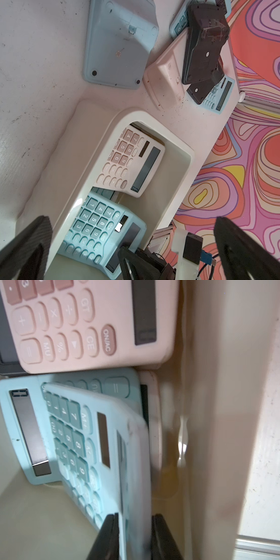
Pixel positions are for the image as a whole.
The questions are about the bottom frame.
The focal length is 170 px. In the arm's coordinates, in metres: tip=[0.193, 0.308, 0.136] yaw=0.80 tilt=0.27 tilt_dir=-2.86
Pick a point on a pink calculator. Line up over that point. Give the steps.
Pink calculator: at (86, 315)
Where the gripper would land: (157, 454)
Gap right in the image: about -0.051 m
Gap up in the image: about 0.109 m
Image right, in the arm's axes = (cos(yaw), sin(yaw)) = (cos(0.80), sin(0.80)) = (0.697, 0.717)
Image up, in the arm's axes = (-sin(yaw), cos(yaw)) = (-0.717, 0.697)
Move = gap right * image right + gap up * image up = -0.051 * (0.697, 0.717) + 0.109 * (-0.717, 0.697) = (-0.114, 0.039) m
New position = tip + move = (0.193, 0.308) + (-0.114, 0.039) = (0.079, 0.347) m
Distance to move = sqrt((-0.114)^2 + 0.039^2) = 0.120 m
Already lined up (within 0.02 m)? 0.120 >= 0.02, so no
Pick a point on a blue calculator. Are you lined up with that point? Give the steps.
Blue calculator: at (86, 439)
Where the gripper would land: (157, 454)
Gap right in the image: about -0.048 m
Gap up in the image: about 0.030 m
Image right, in the arm's axes = (cos(yaw), sin(yaw)) = (cos(0.80), sin(0.80)) = (0.697, 0.717)
Image up, in the arm's axes = (-sin(yaw), cos(yaw)) = (-0.717, 0.697)
Move = gap right * image right + gap up * image up = -0.048 * (0.697, 0.717) + 0.030 * (-0.717, 0.697) = (-0.055, -0.014) m
New position = tip + move = (0.193, 0.308) + (-0.055, -0.014) = (0.138, 0.294) m
Distance to move = sqrt((-0.055)^2 + (-0.014)^2) = 0.057 m
Lined up (within 0.02 m)? 0.057 >= 0.02, so no
